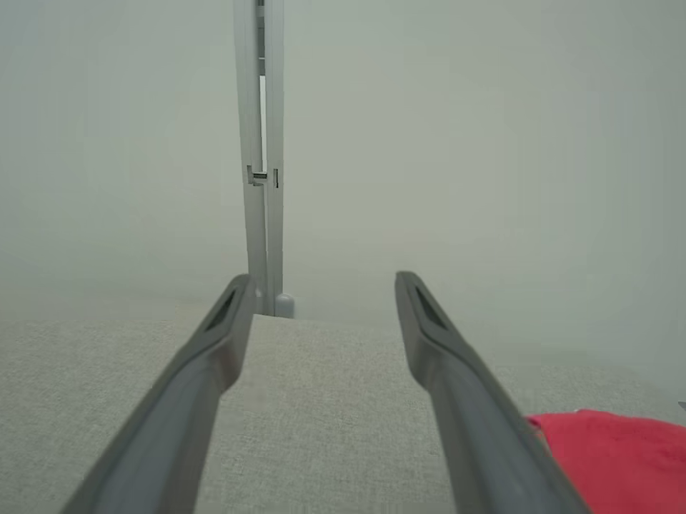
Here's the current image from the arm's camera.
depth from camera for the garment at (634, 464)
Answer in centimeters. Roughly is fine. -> 19 centimeters
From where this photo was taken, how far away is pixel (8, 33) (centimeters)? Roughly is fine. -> 58 centimeters
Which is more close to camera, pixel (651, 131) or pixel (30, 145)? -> Pixel (651, 131)
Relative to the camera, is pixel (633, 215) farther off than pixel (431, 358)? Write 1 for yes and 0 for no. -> 1
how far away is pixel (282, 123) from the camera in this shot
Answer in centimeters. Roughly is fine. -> 61 centimeters
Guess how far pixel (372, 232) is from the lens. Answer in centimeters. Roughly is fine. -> 67 centimeters
